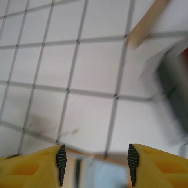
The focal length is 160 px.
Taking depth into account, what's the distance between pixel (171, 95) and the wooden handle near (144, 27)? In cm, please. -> 9.7 centimeters
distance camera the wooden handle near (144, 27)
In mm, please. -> 207 millimeters
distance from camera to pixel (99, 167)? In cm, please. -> 22.8 centimeters
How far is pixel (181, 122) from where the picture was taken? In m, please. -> 0.190 meters
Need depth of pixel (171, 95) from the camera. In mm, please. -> 189 millimeters
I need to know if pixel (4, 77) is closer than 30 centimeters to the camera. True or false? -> False
